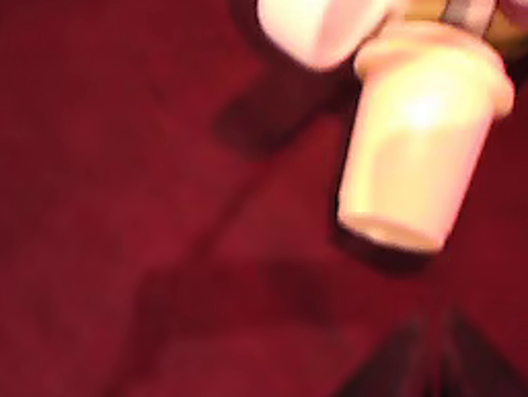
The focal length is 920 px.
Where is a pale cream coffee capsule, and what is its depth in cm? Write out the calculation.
Position in the image: (436, 87)
Endpoints: (359, 232), (459, 32)
Size in pixels = √((459 - 359)² + (232 - 32)²) = 224 px
Real size ≈ 4.9 cm
Depth = focal length · real size / size in pixels = 920 · 4.9 / 224 = 20.1 cm
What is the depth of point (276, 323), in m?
0.199
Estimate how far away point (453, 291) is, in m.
0.209
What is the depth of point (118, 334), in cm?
19.3
